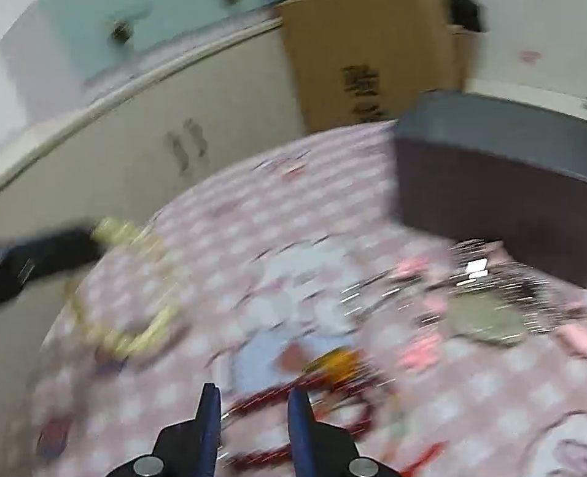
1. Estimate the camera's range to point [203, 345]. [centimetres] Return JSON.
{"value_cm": 20.5}
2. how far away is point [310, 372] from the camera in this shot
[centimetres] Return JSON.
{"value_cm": 17.6}
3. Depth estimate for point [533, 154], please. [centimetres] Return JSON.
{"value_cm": 17.0}
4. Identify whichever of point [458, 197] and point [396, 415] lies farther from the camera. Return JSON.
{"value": "point [458, 197]"}
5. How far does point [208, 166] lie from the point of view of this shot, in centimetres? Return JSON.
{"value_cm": 92.3}
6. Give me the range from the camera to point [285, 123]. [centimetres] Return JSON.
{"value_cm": 116.0}
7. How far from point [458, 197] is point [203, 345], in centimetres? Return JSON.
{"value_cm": 17.0}
